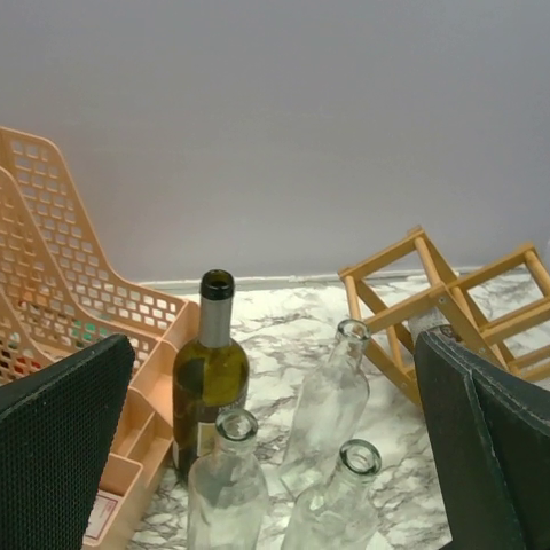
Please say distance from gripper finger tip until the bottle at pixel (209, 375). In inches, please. About 12.3 inches
